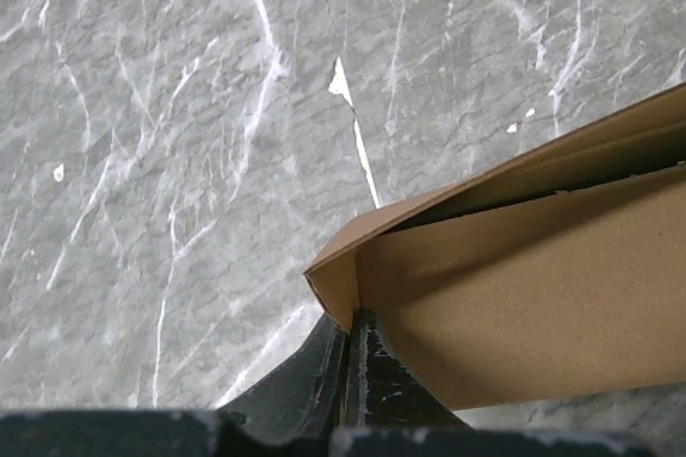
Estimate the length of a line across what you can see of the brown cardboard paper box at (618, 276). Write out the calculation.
Actual size ≈ 6.5 cm
Edge pixels: (562, 138), (662, 383)
Size in pixels = √((662 - 562)² + (383 - 138)²) = 265 px
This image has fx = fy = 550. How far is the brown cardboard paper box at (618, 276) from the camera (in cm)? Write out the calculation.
Depth = focal length · actual size / size in pixels = 550 · 6.5 / 265 = 13.5 cm
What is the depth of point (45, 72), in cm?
34.0
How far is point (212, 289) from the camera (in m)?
0.27
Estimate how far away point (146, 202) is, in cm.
29.6
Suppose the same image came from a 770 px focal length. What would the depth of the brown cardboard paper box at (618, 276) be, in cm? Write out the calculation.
Depth = focal length · actual size / size in pixels = 770 · 6.5 / 265 = 18.9 cm
